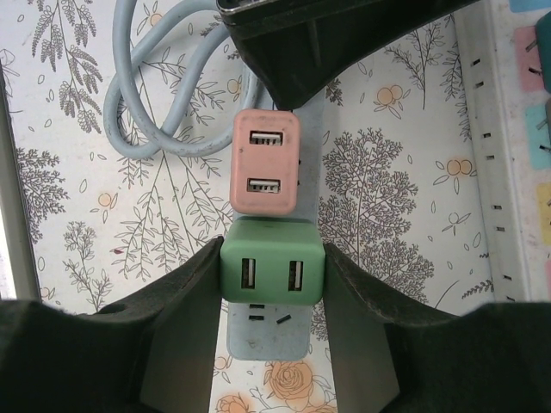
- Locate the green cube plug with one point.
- (x=272, y=274)
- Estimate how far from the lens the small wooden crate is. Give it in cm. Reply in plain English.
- I can't find the small wooden crate in this picture.
